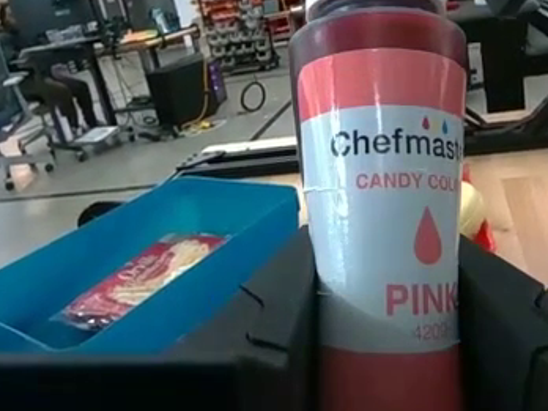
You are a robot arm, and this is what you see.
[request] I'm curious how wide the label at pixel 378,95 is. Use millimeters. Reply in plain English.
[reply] The true width of the label at pixel 378,95 is 22 mm.
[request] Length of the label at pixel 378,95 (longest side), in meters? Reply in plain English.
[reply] The span of the label at pixel 378,95 along its longest direction is 0.041 m.
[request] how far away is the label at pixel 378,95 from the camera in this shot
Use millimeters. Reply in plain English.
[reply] The camera sees the label at pixel 378,95 at a depth of 70 mm.
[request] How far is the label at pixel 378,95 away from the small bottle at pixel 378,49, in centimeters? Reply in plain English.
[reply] The distance of the label at pixel 378,95 from the small bottle at pixel 378,49 is about 0.7 cm.
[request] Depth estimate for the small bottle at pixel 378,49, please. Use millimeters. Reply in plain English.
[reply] The small bottle at pixel 378,49 lies at roughly 71 mm from the camera.
